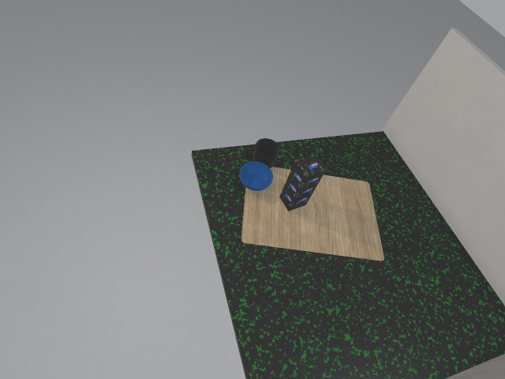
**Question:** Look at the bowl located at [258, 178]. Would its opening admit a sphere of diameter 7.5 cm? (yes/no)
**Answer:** Yes.

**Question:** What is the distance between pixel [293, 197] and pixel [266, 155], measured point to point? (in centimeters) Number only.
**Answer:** 23.4

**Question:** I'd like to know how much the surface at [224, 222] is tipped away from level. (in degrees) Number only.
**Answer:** 0

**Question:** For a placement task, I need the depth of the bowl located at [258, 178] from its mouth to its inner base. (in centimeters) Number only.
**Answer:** 3.8

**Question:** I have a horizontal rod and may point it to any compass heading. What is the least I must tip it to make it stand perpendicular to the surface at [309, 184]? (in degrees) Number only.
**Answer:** 0

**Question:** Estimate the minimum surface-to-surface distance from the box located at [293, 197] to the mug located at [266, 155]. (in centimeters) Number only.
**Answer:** 11.1

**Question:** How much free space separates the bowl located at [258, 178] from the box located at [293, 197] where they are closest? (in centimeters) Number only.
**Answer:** 4.2

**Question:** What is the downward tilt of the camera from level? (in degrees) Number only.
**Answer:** 53

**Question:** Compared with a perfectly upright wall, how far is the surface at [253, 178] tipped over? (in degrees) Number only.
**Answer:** 90

